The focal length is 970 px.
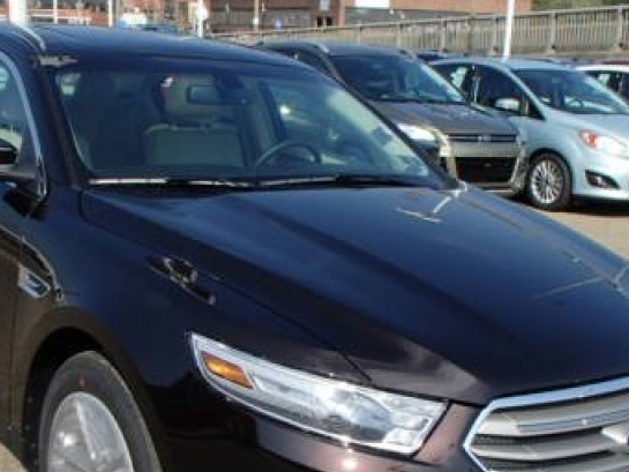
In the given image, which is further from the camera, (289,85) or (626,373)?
(289,85)

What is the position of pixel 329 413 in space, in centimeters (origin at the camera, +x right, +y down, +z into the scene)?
(4, 41, 223)

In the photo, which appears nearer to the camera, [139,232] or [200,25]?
[139,232]

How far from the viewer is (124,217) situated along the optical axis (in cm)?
289

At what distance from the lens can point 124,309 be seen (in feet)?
8.46

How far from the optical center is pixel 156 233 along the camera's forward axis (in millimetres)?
2787

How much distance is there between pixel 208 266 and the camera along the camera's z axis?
261cm

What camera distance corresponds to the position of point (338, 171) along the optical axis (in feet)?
12.4

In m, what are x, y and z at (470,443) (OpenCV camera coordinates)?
(0.36, 0.48, 2.24)

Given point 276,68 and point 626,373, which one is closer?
point 626,373

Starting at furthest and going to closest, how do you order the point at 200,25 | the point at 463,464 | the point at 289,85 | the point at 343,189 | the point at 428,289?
the point at 200,25
the point at 289,85
the point at 343,189
the point at 428,289
the point at 463,464

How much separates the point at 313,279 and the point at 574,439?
779mm

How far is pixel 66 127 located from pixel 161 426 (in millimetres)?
1312

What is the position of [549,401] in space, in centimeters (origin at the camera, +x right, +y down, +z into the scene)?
(57, 40, 234)

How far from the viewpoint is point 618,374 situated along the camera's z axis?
250cm

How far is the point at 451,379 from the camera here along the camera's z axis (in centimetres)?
230

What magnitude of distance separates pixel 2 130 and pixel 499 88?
990 cm

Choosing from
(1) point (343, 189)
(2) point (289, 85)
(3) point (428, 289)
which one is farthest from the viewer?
(2) point (289, 85)

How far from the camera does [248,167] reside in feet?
11.7

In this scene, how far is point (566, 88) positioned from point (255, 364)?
35.8 ft

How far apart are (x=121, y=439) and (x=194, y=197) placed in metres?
0.91

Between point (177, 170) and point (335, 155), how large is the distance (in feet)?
2.57

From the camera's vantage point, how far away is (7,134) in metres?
3.46
